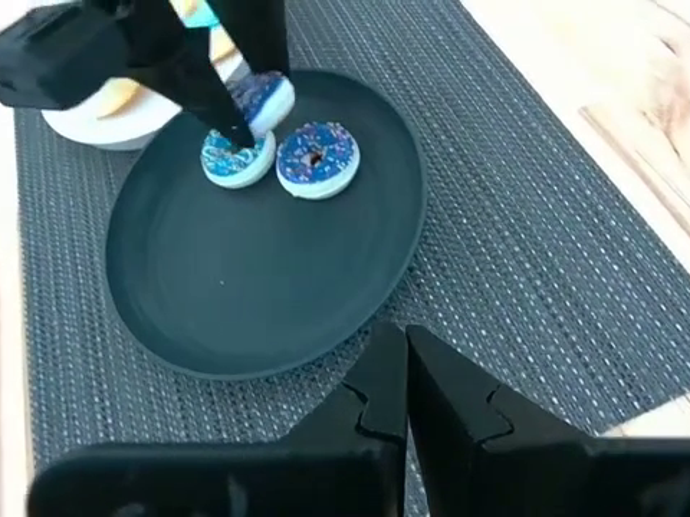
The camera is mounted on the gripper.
Say the depth of the spot at <660, 86>. I need it in metres. A rough figure will do. Number only.
Answer:
0.25
Which one is deeper in the image, the spot at <542, 241> or the spot at <68, 476>?
Answer:
spot at <542, 241>
distance camera the spot at <214, 410>
I need it in metres. A rough figure will do. Number only.
Answer:
0.25
what is distance of the spot at <99, 131> to the camera
I need it in metres. A rough figure will do. Number only.
Answer:
0.34
Depth estimate for the spot at <259, 325>, please. I need it in metres. A rough figure will do. Number only.
Answer:
0.26
